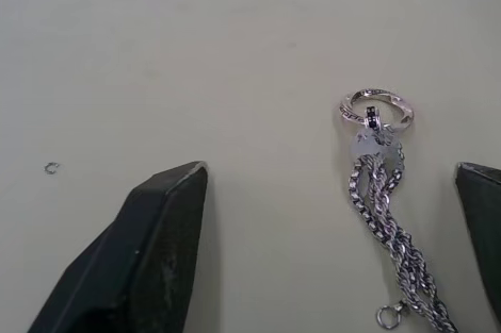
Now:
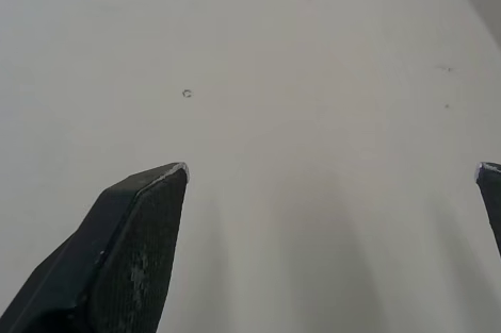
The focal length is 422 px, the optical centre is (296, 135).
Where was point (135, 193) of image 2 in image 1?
on the gripper
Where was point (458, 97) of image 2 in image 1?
out of view
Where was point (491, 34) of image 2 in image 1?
out of view
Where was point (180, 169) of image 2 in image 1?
on the gripper
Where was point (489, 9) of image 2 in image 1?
out of view
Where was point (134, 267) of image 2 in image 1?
on the gripper
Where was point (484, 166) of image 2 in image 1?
on the gripper
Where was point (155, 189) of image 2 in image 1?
on the gripper
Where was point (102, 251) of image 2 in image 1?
on the gripper
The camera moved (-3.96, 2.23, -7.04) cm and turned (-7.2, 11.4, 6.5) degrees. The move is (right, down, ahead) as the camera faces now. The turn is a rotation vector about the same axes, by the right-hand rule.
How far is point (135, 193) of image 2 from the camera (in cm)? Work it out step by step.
In image 1: it moves with the camera, so can't triangulate
Depth by eye ≈ 7.3 cm
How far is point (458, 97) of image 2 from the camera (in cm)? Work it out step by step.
In image 1: out of view, so can't triangulate
Depth by eye ≈ 18.0 cm
